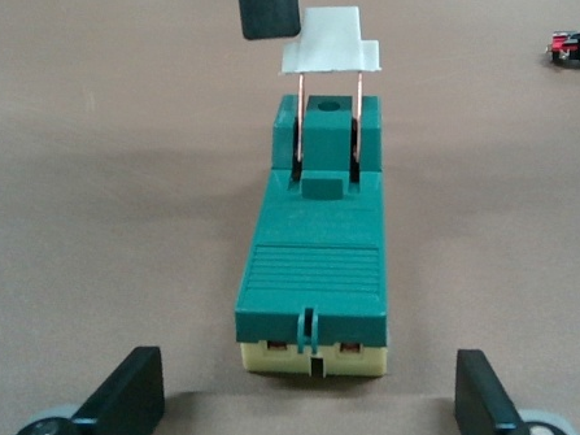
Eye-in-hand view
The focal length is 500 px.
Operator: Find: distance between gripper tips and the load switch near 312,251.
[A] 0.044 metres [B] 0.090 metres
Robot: [A]
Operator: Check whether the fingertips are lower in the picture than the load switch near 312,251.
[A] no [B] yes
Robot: [B]
